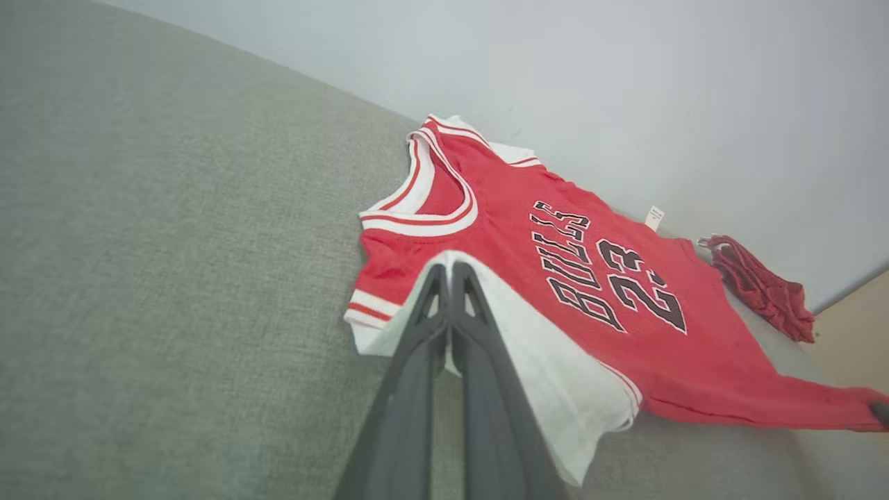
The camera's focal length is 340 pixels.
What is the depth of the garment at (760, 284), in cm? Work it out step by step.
Real span ~ 5.5 cm
Edges: (746, 303), (771, 271)
Span in the image = sqrt((771 - 746)**2 + (303 - 271)**2) = 41 px
Distance = focal length * real span / span in the image = 340 * 5.5 / 41 = 45.6 cm
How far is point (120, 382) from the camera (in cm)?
11.9
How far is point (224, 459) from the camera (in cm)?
12.0
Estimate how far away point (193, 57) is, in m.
0.288
